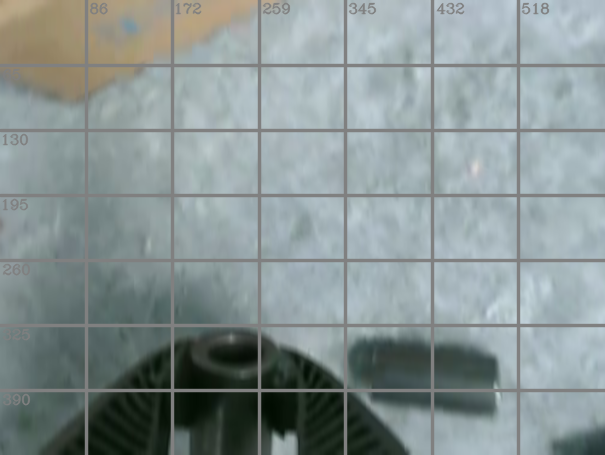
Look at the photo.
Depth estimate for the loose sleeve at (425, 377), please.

14.9 centimetres.

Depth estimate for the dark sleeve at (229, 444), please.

11.1 centimetres.

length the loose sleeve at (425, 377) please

3.3 centimetres.

